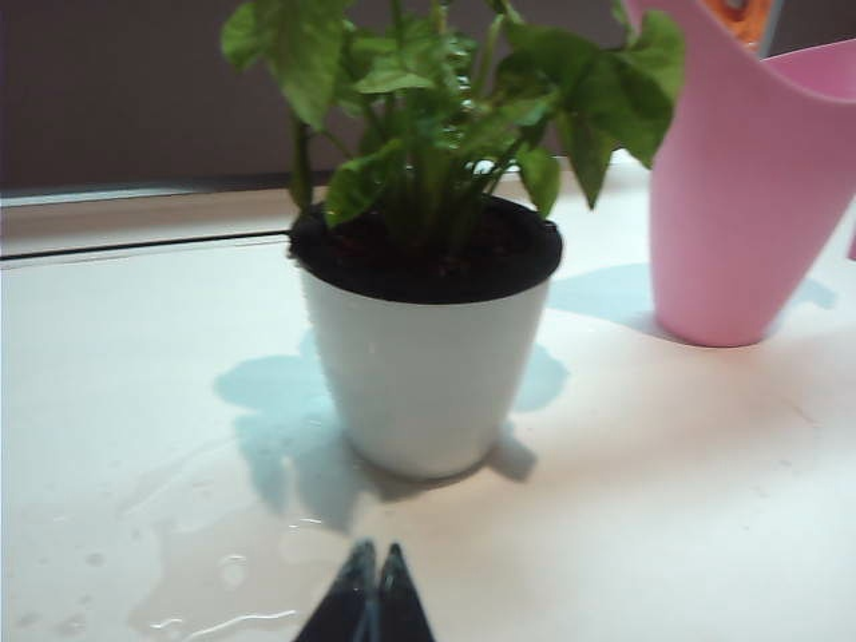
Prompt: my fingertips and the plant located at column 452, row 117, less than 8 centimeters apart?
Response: No

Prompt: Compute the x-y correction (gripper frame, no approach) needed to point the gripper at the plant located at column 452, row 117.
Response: Right by 1.2 centimeters, up by 3.8 centimeters

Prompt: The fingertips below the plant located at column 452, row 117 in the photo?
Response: Yes

